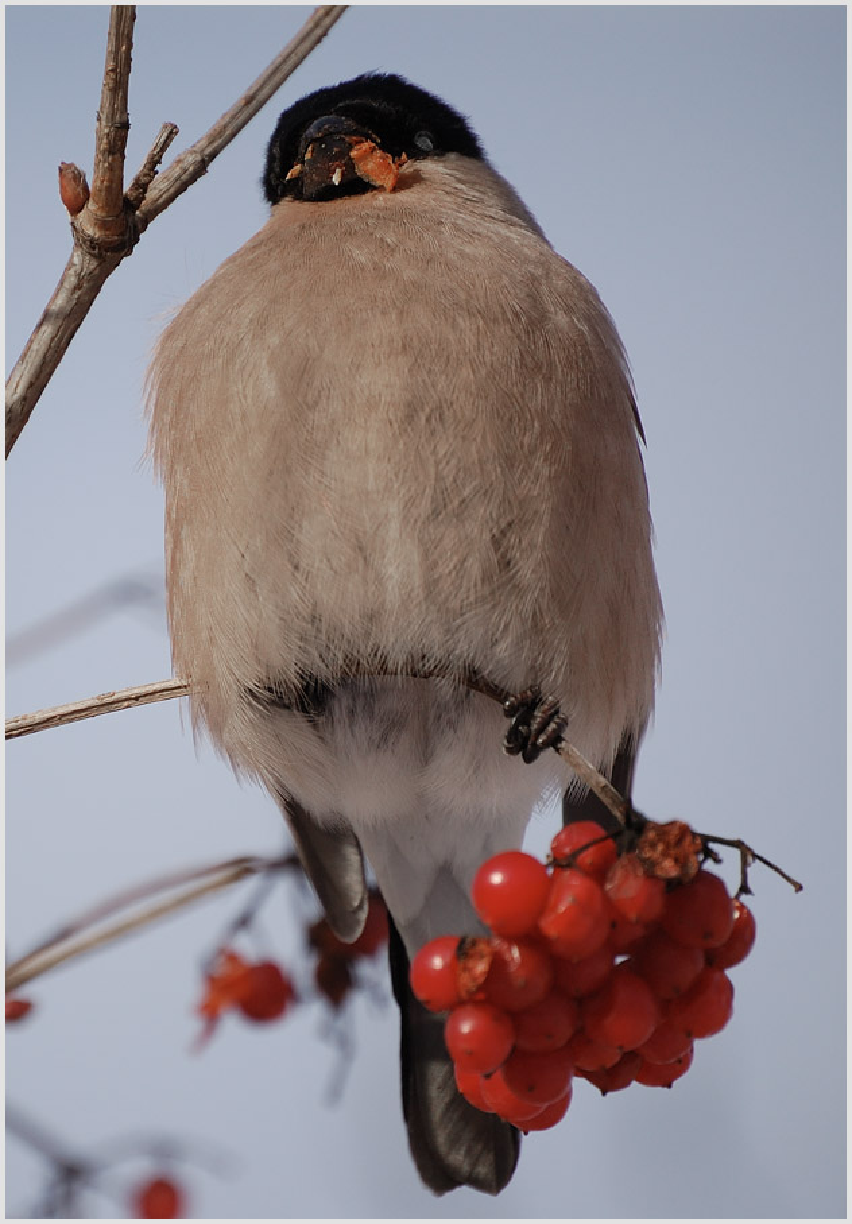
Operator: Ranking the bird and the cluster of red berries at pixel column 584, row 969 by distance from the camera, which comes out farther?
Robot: the bird
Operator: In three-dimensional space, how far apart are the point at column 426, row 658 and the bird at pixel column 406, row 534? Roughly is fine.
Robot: approximately 18 millimeters
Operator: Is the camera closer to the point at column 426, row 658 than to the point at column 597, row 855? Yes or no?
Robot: no
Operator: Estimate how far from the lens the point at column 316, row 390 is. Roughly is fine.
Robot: approximately 238 millimeters
